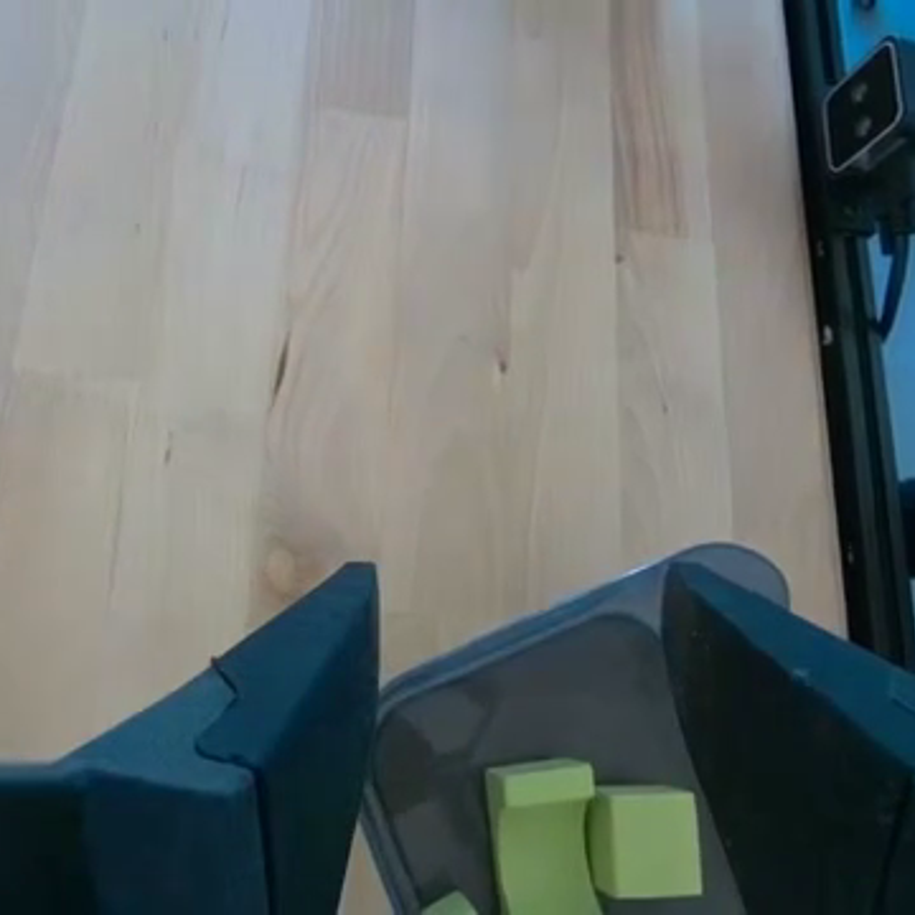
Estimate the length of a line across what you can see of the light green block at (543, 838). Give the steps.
Physical span ≈ 3.0 cm
Endpoints: (493, 840), (582, 837)
Span in the image = √((582 − 493)² + (840 − 837)²) = 89 px
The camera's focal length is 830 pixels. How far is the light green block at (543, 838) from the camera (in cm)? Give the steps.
Depth = focal length × physical span ÷ span in the image = 830 × 3.0 ÷ 89 = 28.0 cm
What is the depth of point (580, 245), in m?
0.358
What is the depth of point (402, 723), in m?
0.288
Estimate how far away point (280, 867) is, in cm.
6.3
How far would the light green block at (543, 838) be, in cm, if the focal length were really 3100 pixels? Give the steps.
Depth = focal length × physical span ÷ span in the image = 3100 × 3.0 ÷ 89 = 104.5 cm
